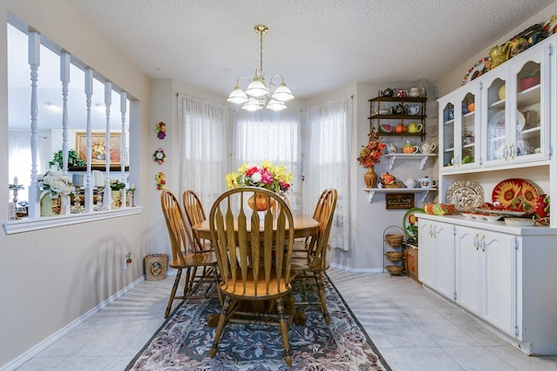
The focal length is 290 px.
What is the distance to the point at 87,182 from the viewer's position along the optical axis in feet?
8.18

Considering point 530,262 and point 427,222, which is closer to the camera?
point 530,262

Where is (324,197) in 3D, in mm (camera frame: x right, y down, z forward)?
(454, 118, 2841)

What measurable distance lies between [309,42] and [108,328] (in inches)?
117

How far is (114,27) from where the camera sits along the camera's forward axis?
8.33 feet

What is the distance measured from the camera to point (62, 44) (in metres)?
2.16

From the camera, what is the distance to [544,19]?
2.24 m

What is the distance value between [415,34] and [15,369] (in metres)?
3.78

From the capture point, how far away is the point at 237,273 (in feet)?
6.45

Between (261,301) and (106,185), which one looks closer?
(261,301)

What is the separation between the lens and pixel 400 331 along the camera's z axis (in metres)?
2.10

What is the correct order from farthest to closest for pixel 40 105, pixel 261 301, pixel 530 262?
1. pixel 40 105
2. pixel 261 301
3. pixel 530 262

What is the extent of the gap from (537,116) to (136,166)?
3.69 metres

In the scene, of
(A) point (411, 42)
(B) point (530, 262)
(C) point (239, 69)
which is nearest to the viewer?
(B) point (530, 262)

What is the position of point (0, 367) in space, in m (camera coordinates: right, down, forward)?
(-1.52, 1.00, 1.60)

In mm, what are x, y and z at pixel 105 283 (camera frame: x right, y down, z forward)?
(-1563, 884, 2643)

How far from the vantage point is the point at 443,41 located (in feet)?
9.05

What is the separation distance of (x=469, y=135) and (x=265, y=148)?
8.38 ft

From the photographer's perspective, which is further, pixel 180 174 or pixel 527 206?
pixel 180 174

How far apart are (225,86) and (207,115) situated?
0.47 metres

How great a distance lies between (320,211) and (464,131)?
156cm

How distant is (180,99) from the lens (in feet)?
12.4

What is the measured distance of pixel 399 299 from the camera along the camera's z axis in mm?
2745
